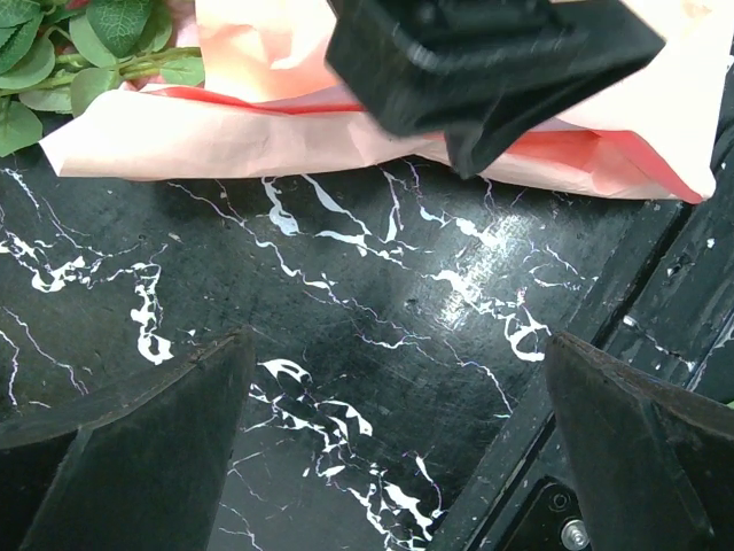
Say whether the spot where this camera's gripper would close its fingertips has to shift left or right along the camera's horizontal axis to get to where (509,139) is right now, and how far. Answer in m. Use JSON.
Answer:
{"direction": "right", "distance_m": 0.039}

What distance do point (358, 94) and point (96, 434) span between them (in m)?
0.069

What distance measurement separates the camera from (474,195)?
304mm

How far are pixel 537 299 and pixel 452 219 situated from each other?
0.074m

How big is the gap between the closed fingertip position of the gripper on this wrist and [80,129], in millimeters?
141

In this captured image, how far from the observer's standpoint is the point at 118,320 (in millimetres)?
298

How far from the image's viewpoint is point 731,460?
2.44 inches

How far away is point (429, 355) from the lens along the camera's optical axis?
0.306 meters

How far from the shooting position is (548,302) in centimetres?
30.8

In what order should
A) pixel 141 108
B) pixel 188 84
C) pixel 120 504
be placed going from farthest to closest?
1. pixel 188 84
2. pixel 141 108
3. pixel 120 504

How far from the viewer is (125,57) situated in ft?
0.892

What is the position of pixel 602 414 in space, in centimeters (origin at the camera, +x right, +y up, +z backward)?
(5.2, -3.1, -10.4)

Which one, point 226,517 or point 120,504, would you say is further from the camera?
point 226,517

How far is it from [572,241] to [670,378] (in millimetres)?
115

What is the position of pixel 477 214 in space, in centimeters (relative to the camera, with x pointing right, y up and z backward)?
(6.9, 3.8, -30.5)

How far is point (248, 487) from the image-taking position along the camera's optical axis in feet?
0.995

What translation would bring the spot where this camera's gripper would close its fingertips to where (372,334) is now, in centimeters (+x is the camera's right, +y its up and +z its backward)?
(-0.6, -1.7, -15.5)

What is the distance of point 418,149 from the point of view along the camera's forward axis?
0.890ft

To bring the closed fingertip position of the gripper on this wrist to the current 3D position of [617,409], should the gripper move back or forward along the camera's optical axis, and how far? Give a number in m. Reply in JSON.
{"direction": "back", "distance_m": 0.053}

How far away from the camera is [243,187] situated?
299mm

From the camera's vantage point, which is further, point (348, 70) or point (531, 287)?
point (531, 287)

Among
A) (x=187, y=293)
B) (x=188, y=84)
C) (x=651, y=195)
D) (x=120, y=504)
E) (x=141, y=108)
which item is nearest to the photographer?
(x=120, y=504)

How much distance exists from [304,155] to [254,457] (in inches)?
7.42

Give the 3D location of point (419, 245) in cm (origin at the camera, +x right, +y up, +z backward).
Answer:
(3.3, 1.9, -30.3)

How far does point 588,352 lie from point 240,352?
0.305 ft

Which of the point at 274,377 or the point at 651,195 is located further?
the point at 274,377

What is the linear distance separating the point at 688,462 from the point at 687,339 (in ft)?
0.961
